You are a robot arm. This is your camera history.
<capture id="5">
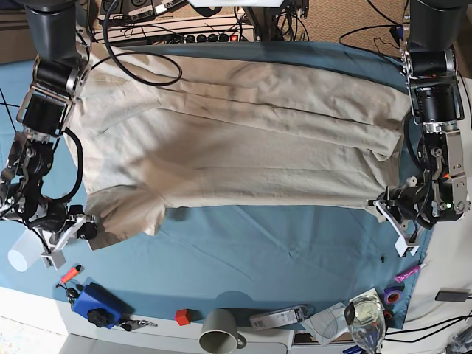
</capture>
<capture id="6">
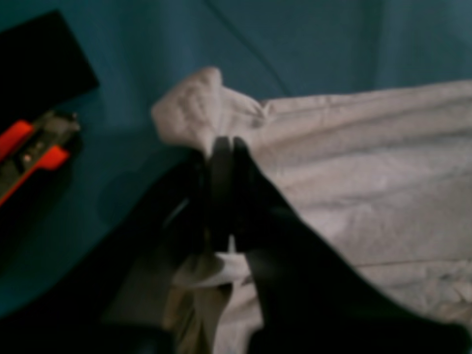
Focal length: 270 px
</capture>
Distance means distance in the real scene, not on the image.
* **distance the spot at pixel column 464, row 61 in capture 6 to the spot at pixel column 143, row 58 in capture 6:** 22 centimetres
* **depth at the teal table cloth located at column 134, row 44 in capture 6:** 15 centimetres
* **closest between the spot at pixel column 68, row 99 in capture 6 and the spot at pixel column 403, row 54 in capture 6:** the spot at pixel column 68, row 99 in capture 6
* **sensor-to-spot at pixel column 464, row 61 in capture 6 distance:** 19 centimetres
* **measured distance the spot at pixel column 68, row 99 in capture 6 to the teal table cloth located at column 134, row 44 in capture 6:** 5 centimetres
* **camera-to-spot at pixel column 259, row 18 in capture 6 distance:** 16 centimetres
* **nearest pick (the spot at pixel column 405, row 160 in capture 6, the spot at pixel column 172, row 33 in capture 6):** the spot at pixel column 172, row 33 in capture 6
